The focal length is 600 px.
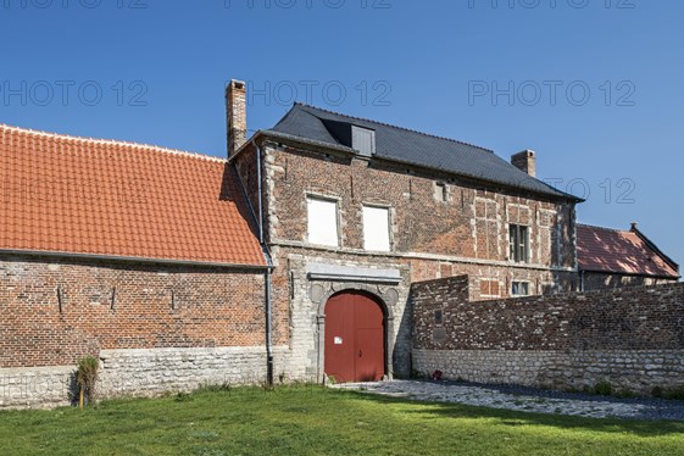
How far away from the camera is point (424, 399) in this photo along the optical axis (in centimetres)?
1303

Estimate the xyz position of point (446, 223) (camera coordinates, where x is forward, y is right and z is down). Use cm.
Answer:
(2005, 353, -14)

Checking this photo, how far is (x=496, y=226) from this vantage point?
21.4 m

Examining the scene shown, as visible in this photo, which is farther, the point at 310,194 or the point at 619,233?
the point at 619,233

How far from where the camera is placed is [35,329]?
12776 mm

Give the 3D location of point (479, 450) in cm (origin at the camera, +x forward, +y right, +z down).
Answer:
(724, 167, 270)

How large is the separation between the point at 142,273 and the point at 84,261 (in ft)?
4.29

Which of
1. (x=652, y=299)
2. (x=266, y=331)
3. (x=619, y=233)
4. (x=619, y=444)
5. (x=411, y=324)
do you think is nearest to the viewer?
(x=619, y=444)

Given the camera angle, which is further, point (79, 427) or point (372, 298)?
point (372, 298)

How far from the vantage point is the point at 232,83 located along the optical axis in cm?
1834

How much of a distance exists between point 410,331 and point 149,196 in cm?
885

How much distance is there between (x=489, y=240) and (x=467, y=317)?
15.8 ft

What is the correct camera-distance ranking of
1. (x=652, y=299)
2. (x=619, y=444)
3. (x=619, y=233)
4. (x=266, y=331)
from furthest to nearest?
(x=619, y=233), (x=266, y=331), (x=652, y=299), (x=619, y=444)

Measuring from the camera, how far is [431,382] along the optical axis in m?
17.3

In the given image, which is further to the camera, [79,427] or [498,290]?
[498,290]

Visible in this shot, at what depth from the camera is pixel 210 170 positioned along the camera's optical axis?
17830 mm

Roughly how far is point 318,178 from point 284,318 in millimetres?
4244

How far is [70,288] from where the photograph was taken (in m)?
13.3

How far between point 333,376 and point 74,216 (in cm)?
802

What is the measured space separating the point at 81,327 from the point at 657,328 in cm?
1253

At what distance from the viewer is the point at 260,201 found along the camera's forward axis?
1664 centimetres

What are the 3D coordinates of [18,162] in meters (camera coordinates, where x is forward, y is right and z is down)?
(14.55, -7.89, -1.59)

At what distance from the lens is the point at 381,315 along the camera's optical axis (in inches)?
721
